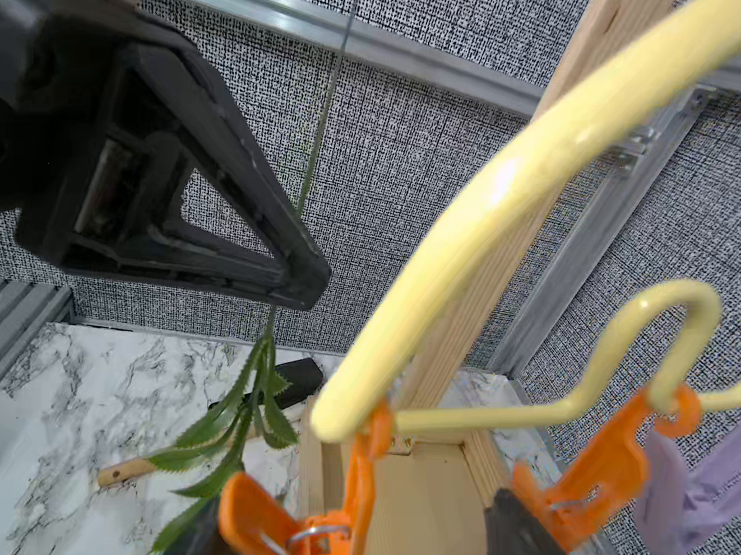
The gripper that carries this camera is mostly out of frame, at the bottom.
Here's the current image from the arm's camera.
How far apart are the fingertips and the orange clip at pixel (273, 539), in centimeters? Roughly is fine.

approximately 2 centimeters

